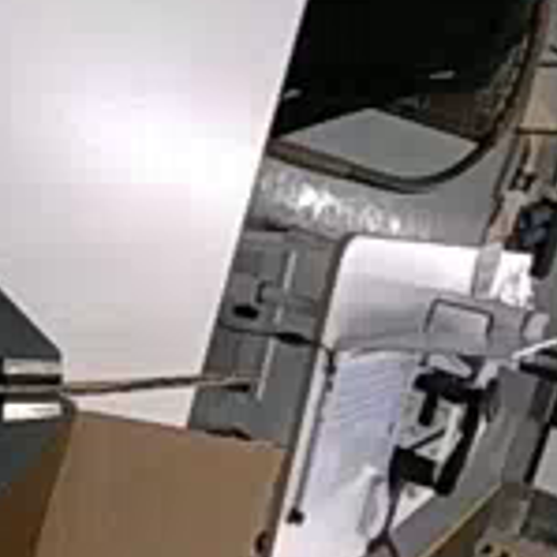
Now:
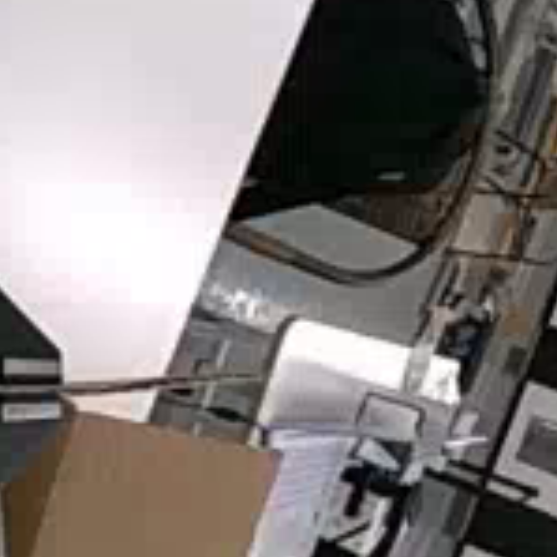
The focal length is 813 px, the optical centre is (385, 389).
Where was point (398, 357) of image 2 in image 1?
[465, 260]
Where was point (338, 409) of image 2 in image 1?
[404, 320]
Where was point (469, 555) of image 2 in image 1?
[555, 437]
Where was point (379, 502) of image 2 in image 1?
[453, 409]
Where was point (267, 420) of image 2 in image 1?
[331, 341]
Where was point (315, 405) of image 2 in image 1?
[380, 320]
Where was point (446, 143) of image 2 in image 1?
[495, 39]
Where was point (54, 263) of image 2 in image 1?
[84, 240]
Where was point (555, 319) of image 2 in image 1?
out of view
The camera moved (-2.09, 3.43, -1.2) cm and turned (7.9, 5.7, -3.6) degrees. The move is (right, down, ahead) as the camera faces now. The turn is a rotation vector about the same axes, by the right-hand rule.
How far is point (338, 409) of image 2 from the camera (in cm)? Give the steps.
Match in image 1: (404, 320)
Lens distortion: small
Corrected for the turn = (404, 320) rotated by (-7.9, -5.7, 3.6) degrees = (324, 431)
Disparity in y = 431 - 409 = 22 px
Pixels from centre = 431 - 389 = 42 px
Depth = (focal length * move down - pixels from centre * move ahead) / disparity = (813 * 3.43 - 42 * (-1.2)) / 22 = (2788.59 - (-50.4)) / 22 = 2838.99 / 22 = 129.0 cm
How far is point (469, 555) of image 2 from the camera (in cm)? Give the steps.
Match in image 1: (555, 437)
Lens distortion: small
Corrected for the turn = (555, 437) rotated by (-7.9, -5.7, 3.6) degrees = (467, 558)
Disparity in y = 558 - 555 = 3 px, too small to triangulate
Estimated depth ≈ 971.9 cm
